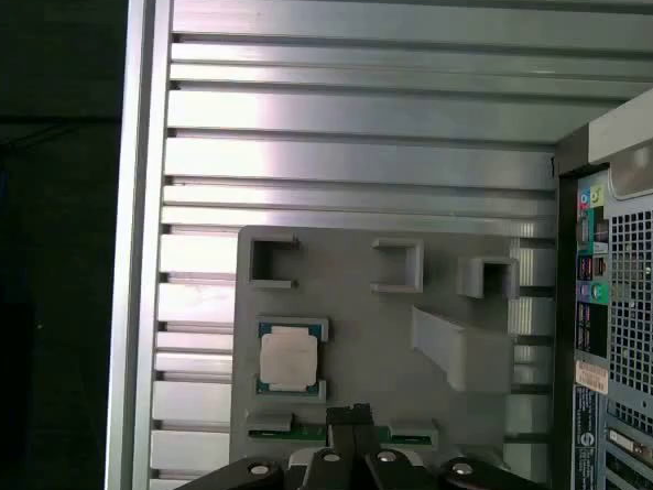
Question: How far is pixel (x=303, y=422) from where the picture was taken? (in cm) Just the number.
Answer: 34.2

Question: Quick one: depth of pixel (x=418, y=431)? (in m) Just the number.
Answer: 0.323

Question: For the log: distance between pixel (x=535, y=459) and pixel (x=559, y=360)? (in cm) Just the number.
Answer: 8.6

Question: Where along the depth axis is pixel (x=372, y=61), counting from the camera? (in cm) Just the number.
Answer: 36.5

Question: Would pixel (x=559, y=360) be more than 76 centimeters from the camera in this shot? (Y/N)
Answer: N

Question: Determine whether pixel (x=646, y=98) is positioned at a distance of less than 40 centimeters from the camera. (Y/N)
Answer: Y

